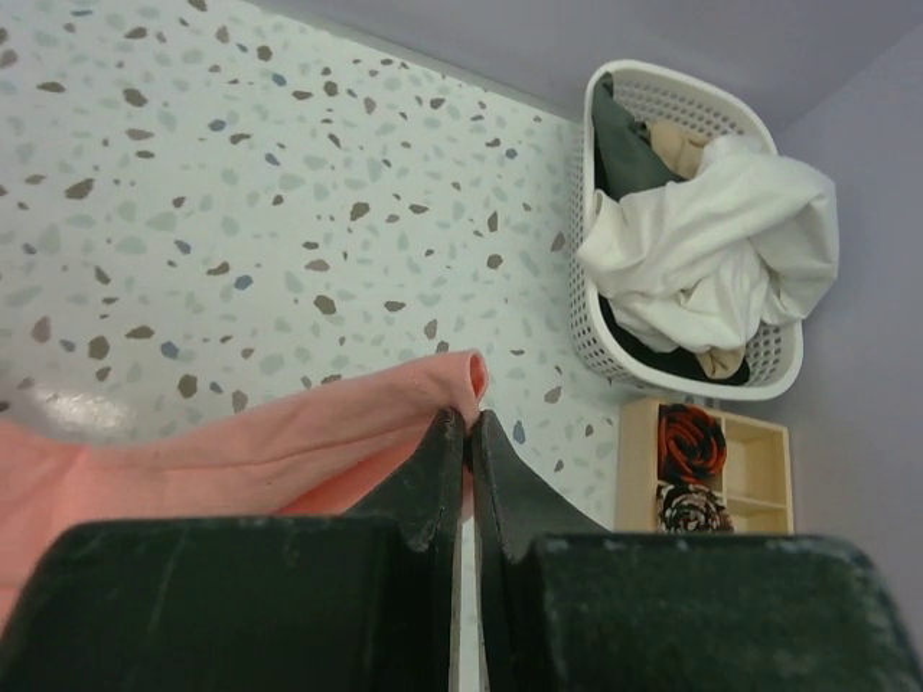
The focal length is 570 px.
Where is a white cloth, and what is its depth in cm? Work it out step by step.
Location: (713, 255)
Endpoints: (607, 297), (834, 195)
Size in the image = √((834 − 607)² + (297 − 195)²) = 249 px
Actual size ≈ 20.7 cm
Distance = focal length × actual size ÷ size in the image = 570 × 20.7 ÷ 249 = 47.4 cm
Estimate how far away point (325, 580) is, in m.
0.03
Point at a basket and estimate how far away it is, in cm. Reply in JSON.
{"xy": [655, 92], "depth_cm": 60.9}
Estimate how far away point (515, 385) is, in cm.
53.9
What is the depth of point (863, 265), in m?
0.53
